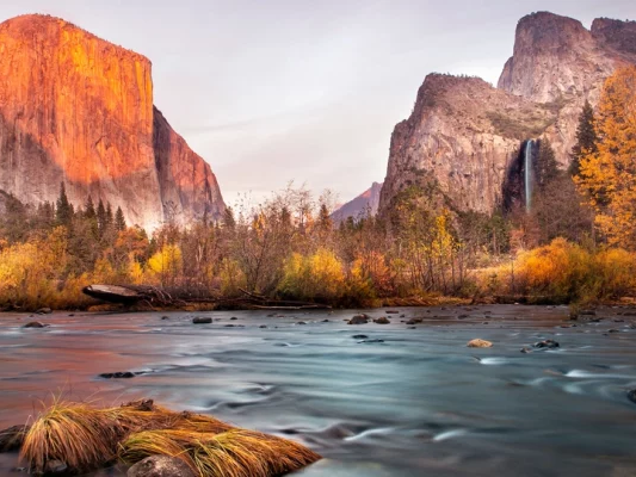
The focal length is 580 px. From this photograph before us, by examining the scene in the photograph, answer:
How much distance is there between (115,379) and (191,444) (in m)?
4.97

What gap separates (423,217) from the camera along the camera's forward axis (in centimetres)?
3401

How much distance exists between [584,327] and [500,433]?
39.9 feet

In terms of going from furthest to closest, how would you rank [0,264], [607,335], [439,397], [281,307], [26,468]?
[0,264], [281,307], [607,335], [439,397], [26,468]

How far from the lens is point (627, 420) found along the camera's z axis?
6.04 meters

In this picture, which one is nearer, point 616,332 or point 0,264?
point 616,332

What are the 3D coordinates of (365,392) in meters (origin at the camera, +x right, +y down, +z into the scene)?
(0.63, 2.04, 7.65)

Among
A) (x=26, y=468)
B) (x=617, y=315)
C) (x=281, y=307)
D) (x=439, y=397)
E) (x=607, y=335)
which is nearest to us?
(x=26, y=468)

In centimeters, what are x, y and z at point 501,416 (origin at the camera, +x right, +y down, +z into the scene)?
(195, 190, 619)

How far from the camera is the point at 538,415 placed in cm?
623

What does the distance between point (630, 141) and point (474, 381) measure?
716 inches

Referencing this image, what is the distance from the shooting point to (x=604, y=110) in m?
23.5

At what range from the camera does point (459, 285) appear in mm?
31859

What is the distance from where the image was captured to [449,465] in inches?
176

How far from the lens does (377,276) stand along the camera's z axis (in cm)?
2993

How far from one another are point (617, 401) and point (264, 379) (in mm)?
4789

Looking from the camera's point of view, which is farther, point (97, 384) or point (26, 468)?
point (97, 384)

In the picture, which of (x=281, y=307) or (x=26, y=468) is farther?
(x=281, y=307)

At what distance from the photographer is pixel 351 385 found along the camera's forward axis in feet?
26.9

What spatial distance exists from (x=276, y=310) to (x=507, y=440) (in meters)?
22.9

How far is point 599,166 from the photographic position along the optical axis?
23.8 m

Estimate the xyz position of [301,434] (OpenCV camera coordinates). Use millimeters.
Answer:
(-156, 1820, 5365)

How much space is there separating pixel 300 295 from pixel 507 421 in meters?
22.5
